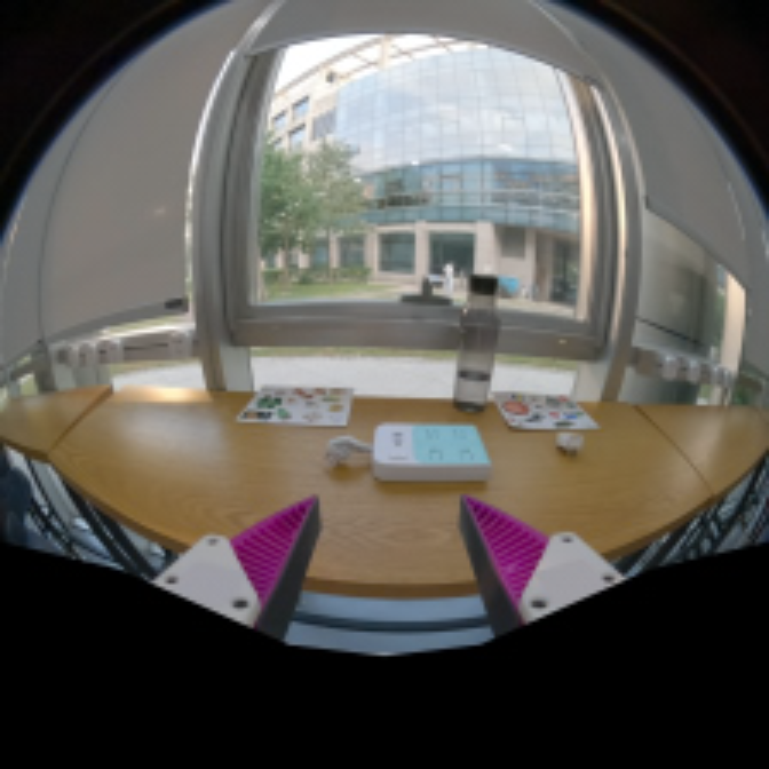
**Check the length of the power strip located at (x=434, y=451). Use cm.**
Approximately 15.3 cm.

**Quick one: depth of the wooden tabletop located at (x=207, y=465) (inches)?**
Approximately 14.9 in.

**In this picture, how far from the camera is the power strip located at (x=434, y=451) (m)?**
Approximately 0.389 m.

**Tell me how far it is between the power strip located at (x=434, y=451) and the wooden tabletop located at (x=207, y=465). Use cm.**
Approximately 33.1 cm.

